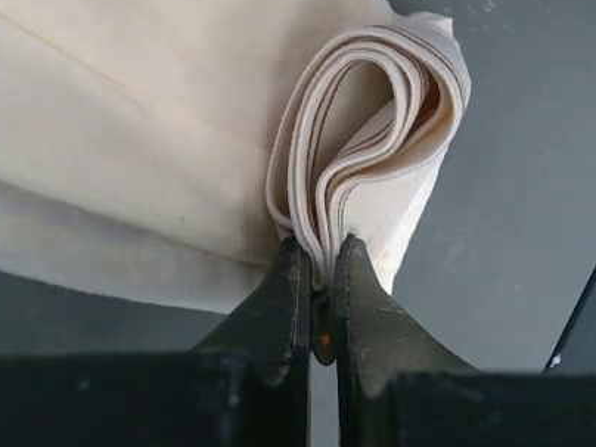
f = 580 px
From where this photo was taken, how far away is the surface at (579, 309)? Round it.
0.23 m, roughly.
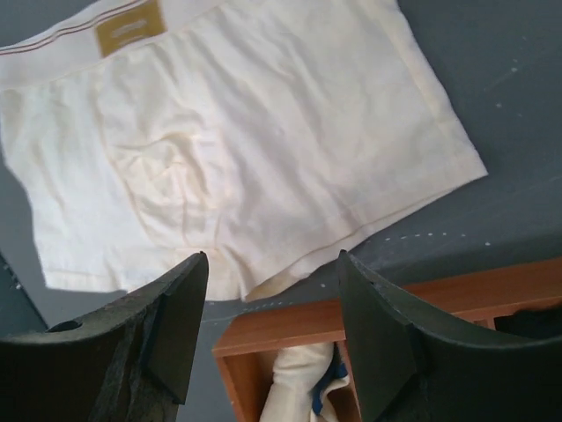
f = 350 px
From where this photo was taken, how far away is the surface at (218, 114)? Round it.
0.25 m, roughly.
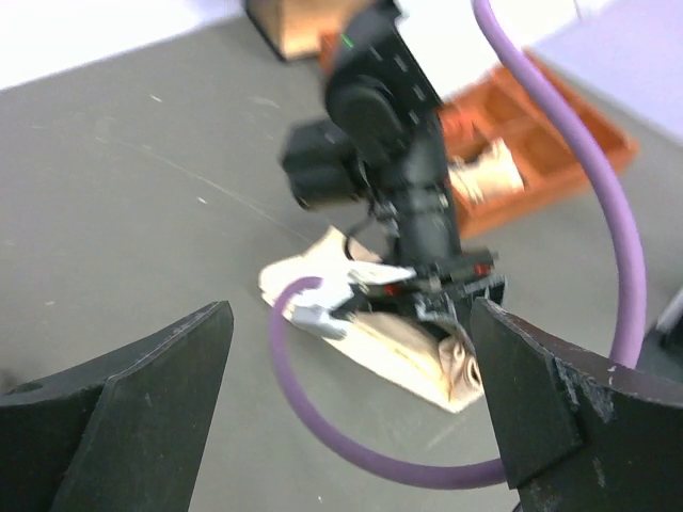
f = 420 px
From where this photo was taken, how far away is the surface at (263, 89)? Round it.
0.56 m, roughly.
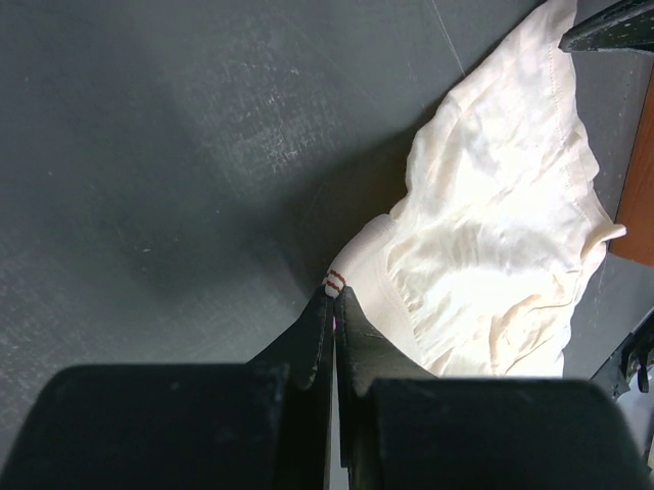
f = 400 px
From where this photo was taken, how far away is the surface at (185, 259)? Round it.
0.14 m, roughly.
